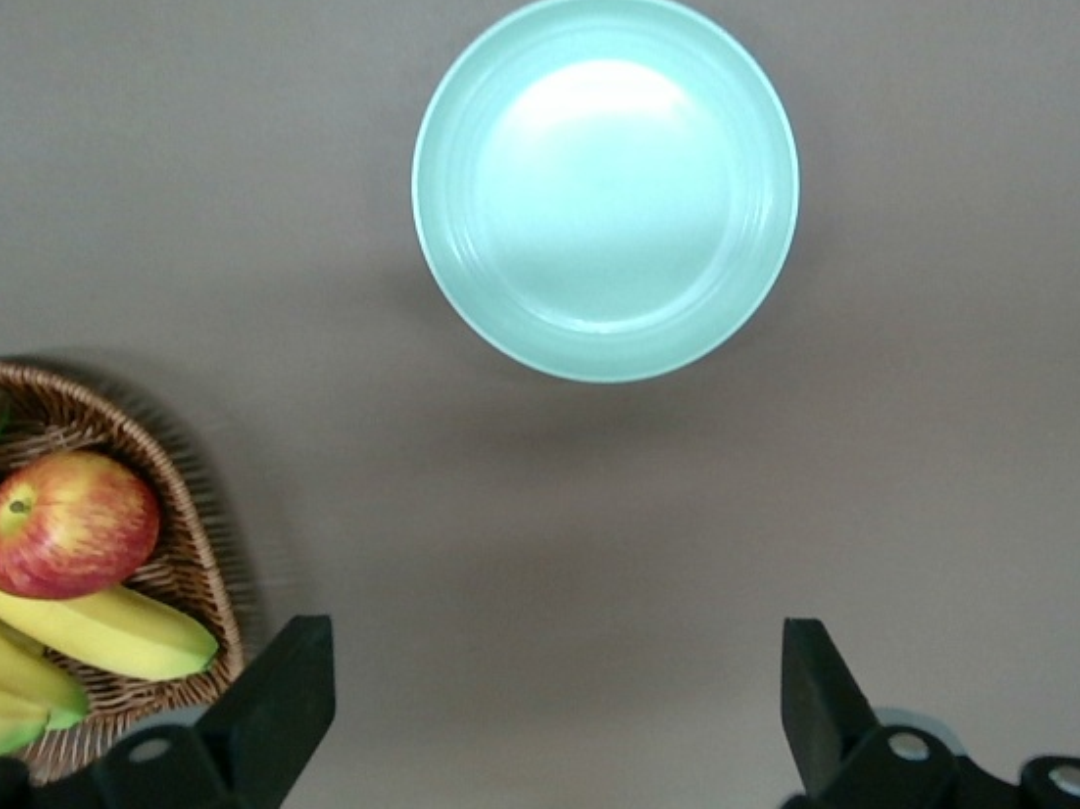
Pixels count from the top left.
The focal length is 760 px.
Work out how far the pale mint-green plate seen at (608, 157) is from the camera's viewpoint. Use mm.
The depth is 403 mm.
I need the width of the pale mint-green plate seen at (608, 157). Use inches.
7.7 in, roughly.
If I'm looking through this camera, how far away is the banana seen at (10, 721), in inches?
The banana seen at (10, 721) sits about 15.0 in away.
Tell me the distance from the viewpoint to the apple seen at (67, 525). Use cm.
36.5 cm.
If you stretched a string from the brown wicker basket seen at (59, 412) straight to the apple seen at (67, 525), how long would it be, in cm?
Looks like 7.6 cm.
